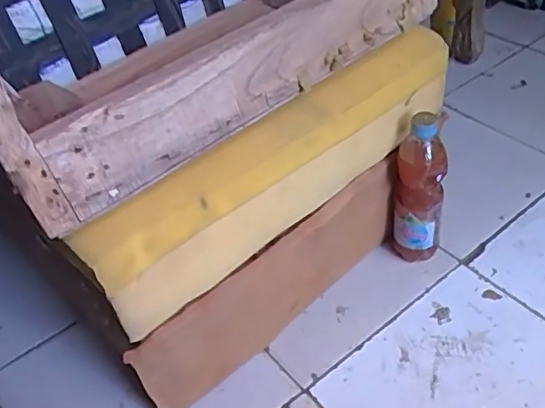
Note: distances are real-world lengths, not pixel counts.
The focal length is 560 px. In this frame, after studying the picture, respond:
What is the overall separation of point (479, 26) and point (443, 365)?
2.615ft

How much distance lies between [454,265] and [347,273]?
155mm

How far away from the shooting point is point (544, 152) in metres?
0.944

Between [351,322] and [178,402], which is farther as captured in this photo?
[351,322]

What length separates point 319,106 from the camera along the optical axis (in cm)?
60.9

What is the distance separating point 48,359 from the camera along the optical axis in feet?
2.504

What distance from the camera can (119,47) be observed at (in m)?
0.686

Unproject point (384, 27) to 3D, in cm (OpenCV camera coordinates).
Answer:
(12.6, -20.0, 63.1)

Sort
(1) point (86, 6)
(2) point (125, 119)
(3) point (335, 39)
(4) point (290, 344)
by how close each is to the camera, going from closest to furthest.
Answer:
(2) point (125, 119) < (3) point (335, 39) < (1) point (86, 6) < (4) point (290, 344)

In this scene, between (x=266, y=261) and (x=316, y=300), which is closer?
(x=266, y=261)

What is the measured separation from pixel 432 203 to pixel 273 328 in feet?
0.869

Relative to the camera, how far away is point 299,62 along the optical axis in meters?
0.574

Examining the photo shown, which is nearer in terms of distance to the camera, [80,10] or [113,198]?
[113,198]

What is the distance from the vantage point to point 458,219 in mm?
830

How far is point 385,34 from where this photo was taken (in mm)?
637

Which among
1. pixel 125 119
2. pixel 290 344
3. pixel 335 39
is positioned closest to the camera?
pixel 125 119

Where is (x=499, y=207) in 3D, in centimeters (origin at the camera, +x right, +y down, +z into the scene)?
(35.0, 0.6, 85.0)

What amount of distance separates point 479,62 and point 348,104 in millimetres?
681

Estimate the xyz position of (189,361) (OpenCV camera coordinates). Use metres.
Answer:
(-0.088, 0.169, 0.611)

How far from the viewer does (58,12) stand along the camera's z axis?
0.630m

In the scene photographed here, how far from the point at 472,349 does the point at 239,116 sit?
0.422 m

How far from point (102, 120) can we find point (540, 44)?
1.095 metres

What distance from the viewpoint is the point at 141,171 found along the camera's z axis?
492 mm
